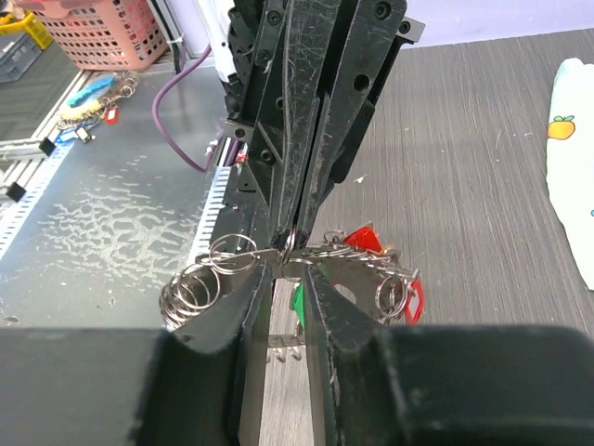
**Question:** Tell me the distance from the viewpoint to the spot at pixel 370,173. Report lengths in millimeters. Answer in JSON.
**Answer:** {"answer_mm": 531}

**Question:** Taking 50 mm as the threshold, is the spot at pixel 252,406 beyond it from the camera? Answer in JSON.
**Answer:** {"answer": true}

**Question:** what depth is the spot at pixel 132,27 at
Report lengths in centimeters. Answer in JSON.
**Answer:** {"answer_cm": 75.1}

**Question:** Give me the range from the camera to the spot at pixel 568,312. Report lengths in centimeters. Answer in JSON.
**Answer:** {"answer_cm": 37.4}

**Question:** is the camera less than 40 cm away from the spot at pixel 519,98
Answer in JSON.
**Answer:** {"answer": false}

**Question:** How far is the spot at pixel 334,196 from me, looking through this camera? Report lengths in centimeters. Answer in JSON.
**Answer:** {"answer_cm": 52.1}

